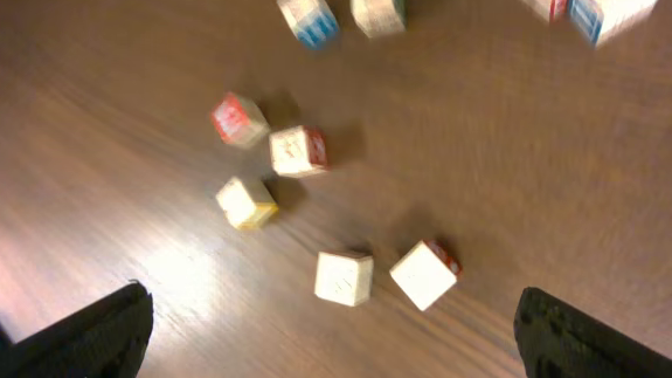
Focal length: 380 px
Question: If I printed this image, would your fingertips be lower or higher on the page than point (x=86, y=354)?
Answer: higher

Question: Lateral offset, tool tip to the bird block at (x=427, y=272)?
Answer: 2.3 inches right

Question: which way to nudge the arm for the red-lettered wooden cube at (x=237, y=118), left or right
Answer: left

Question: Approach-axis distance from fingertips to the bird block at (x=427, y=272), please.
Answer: 4.4 inches

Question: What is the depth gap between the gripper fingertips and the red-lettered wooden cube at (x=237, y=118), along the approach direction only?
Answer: 9.0 inches

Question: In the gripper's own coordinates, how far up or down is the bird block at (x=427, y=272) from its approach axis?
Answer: 3.3 inches down

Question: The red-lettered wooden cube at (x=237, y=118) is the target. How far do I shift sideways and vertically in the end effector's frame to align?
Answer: 3.1 inches left, 0.9 inches down

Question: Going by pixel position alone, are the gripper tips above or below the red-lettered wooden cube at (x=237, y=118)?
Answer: below

